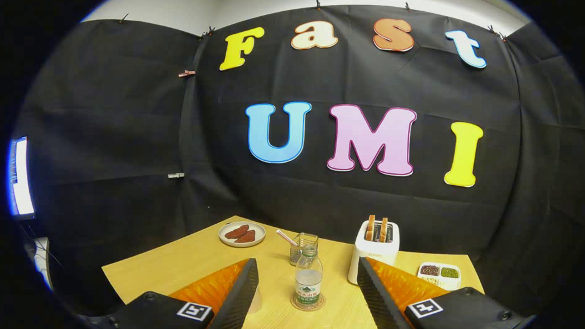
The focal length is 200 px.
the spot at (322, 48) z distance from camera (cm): 80.0
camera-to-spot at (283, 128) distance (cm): 89.9
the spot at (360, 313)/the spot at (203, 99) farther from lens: spot at (203, 99)
